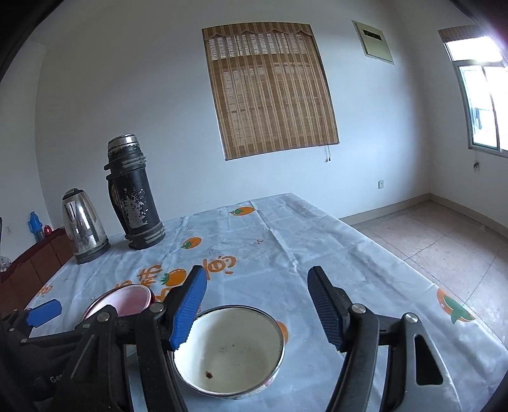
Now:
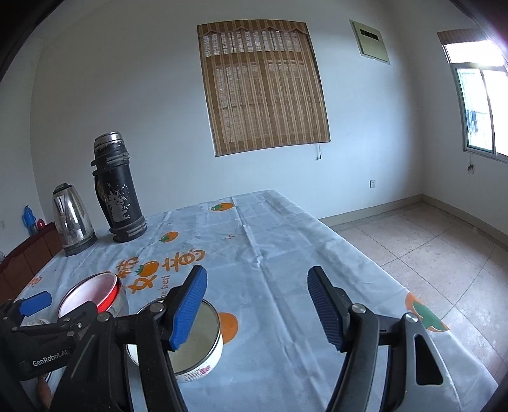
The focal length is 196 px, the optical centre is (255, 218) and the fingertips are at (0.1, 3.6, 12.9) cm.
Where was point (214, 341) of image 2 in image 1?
[279, 352]
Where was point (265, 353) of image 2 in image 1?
[321, 357]
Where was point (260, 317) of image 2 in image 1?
[308, 322]
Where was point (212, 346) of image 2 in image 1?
[279, 358]
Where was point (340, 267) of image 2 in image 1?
[375, 268]
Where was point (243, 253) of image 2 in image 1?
[277, 258]
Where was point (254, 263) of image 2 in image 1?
[291, 268]
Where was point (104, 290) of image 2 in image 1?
[135, 304]
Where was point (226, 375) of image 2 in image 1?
[285, 384]
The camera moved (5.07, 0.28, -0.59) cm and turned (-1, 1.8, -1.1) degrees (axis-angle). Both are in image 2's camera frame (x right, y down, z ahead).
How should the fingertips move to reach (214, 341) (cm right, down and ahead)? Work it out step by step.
Match in image 1: (279, 352)
Lens distortion: too large to triangulate
Depth by eye ≈ 14.4 cm
Right of the camera ≈ -3.6 cm
Down from the camera ≈ 10.8 cm
Offset = (right, down, depth) - fingertips = (-3.6, 10.8, 14.4) - (0.1, 3.6, 12.9) = (-3.7, 7.2, 1.5) cm
Between the fingers? no
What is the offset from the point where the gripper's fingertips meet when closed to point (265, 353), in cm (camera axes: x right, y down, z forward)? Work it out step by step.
Match in image 1: (321, 357)
Lens distortion: too large to triangulate
Depth by eye ≈ 16.9 cm
Right of the camera ≈ 1.0 cm
Down from the camera ≈ 14.2 cm
Offset = (right, down, depth) - fingertips = (1.0, 14.2, 16.9) - (0.1, 3.6, 12.9) = (0.9, 10.6, 4.0) cm
Between the fingers? no
